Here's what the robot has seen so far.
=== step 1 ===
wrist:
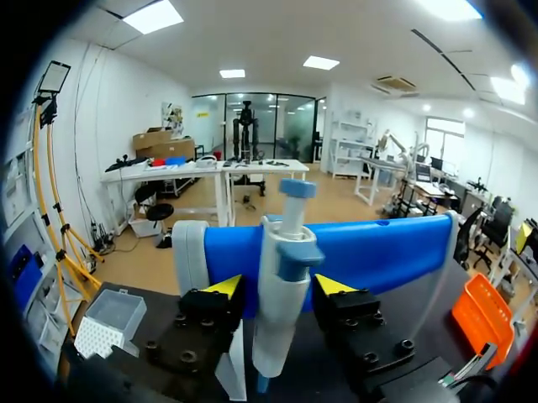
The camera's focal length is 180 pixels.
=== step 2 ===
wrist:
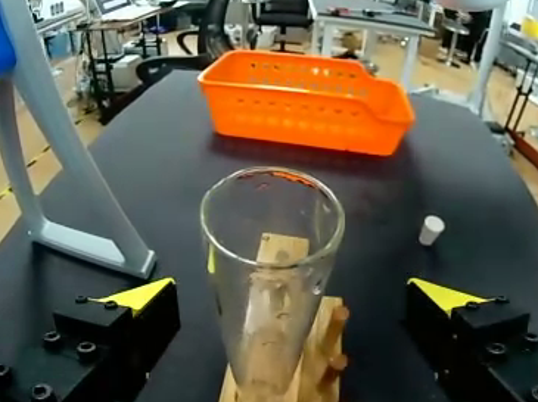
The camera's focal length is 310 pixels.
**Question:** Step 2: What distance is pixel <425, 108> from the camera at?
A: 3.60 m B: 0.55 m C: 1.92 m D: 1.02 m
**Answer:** B

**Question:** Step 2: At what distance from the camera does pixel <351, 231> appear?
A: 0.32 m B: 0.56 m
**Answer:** A

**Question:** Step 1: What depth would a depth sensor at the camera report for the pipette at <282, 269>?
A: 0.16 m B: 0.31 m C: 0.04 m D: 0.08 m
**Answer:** D

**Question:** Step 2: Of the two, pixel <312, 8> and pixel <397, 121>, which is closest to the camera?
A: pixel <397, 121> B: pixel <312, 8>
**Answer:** A

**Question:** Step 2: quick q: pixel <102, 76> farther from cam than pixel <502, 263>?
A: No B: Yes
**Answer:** B

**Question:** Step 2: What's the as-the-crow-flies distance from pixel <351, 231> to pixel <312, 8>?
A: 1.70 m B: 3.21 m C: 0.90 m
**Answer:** A

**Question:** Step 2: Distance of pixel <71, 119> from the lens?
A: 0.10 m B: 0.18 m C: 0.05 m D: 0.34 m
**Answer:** B

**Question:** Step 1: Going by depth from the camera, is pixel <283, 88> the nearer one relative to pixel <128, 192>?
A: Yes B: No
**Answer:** B

